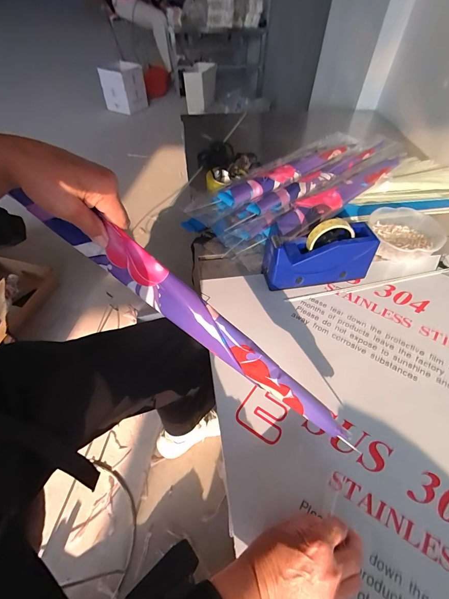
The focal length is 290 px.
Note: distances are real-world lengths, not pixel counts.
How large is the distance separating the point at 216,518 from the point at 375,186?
0.96m

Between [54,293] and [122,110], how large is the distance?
69.40 inches

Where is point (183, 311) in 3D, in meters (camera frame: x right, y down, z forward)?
(-0.047, 0.015, 0.335)

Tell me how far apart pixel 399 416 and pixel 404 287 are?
10.98 inches

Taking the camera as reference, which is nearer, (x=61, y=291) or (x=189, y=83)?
(x=61, y=291)

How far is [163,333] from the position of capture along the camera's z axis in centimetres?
48.5

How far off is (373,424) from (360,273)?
29.3 cm

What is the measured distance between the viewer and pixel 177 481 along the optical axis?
74.0cm

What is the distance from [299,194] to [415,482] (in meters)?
0.61

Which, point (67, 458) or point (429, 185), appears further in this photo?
point (429, 185)

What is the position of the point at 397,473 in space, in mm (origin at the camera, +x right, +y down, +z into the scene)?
(229, 232, 363)

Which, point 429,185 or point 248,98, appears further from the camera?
point 248,98

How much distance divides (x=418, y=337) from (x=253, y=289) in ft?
1.02

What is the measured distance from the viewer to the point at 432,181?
0.80 metres

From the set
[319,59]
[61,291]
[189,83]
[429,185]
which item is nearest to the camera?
[429,185]

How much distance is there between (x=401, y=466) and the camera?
368mm

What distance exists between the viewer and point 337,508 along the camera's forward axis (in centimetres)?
34.0

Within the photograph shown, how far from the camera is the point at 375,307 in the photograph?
1.767 ft

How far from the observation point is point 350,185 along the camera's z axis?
2.401ft

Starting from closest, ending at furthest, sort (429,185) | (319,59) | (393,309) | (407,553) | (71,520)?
1. (407,553)
2. (393,309)
3. (71,520)
4. (429,185)
5. (319,59)

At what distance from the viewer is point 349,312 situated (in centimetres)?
53.3

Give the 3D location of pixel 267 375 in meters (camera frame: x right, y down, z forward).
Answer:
(0.051, 0.091, 0.337)

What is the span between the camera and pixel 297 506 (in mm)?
344
